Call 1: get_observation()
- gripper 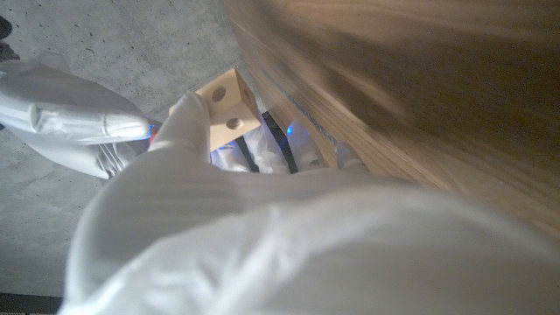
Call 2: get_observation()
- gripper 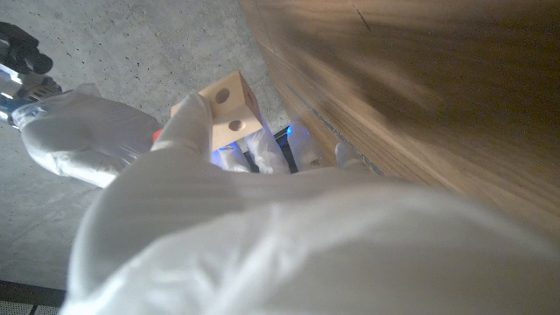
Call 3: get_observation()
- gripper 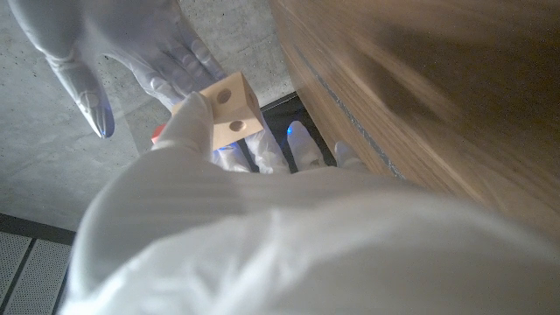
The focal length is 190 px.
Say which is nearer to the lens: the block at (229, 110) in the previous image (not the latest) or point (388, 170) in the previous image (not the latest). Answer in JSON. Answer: {"result": "block at (229, 110) in the previous image (not the latest)"}
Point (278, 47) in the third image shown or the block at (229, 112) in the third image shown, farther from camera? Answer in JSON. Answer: {"result": "point (278, 47) in the third image shown"}
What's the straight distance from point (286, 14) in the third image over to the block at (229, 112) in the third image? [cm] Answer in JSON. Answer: {"result_cm": 49.3}
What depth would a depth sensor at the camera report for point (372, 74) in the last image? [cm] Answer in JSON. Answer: {"result_cm": 22.7}
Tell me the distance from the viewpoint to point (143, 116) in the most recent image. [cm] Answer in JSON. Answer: {"result_cm": 81.3}
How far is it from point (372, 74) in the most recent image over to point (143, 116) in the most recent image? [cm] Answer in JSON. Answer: {"result_cm": 88.8}
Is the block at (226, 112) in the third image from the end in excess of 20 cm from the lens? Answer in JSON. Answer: {"result": false}
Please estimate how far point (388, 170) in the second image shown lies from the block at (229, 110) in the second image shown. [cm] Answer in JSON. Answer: {"result_cm": 23.5}
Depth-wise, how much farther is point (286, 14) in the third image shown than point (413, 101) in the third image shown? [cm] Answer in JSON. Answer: {"result_cm": 31.9}
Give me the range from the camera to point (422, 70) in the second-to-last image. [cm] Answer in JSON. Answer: {"result_cm": 13.9}
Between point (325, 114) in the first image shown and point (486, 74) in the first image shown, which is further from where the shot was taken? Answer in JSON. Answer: {"result": "point (325, 114) in the first image shown"}
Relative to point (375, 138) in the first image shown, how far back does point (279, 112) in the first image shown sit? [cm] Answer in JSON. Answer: {"result_cm": 40.7}
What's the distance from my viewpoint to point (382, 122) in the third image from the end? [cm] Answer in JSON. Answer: {"result_cm": 18.2}
